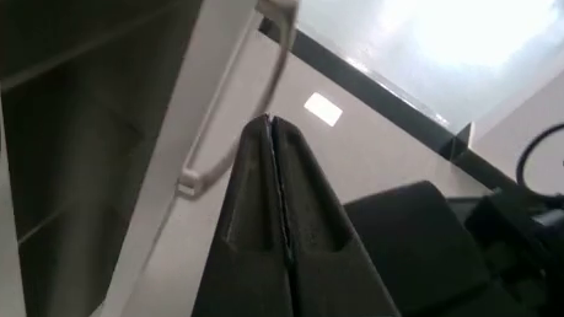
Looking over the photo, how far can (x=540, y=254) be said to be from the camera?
29.4cm

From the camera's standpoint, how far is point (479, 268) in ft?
0.893

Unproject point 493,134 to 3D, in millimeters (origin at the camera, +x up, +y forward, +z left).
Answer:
(84, 1469, -727)

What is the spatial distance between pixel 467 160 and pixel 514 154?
14.4cm

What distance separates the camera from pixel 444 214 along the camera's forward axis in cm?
28.4

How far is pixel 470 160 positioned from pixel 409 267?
1392mm

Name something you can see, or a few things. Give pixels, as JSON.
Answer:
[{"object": "handle", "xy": [277, 74]}, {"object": "shelf", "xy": [80, 37]}]

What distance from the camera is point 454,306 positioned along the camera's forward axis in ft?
0.878

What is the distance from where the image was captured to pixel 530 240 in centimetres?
29.7

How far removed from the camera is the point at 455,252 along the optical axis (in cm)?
27.2

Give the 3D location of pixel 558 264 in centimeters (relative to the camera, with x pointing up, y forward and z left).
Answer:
(-7.1, 28.8, -18.3)

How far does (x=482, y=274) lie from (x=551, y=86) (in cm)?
131.2

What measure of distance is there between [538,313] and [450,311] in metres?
0.066

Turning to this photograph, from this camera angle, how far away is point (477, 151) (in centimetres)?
151.4

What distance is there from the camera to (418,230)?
278mm
